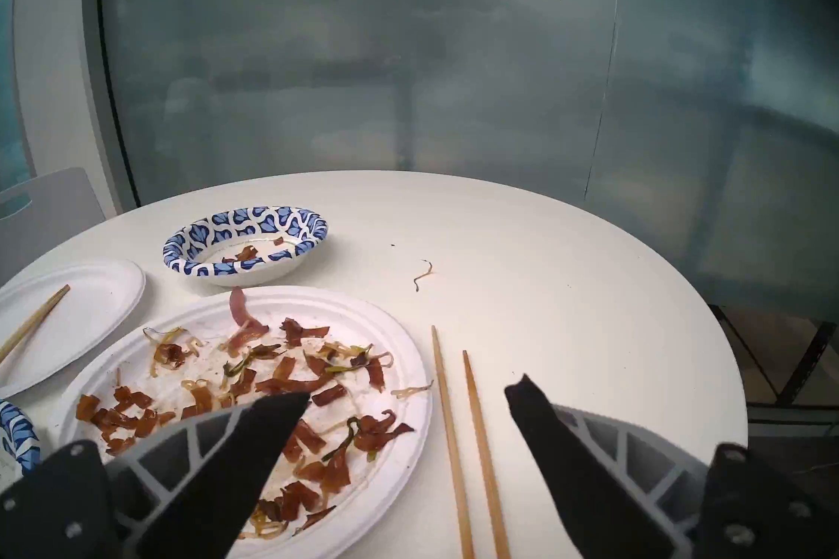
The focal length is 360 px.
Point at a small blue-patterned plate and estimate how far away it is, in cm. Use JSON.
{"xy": [282, 236], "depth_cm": 47.4}
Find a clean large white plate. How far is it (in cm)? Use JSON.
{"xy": [106, 290], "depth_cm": 37.7}
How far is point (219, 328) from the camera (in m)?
0.312
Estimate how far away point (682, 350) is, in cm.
28.6
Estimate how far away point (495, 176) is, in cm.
85.3
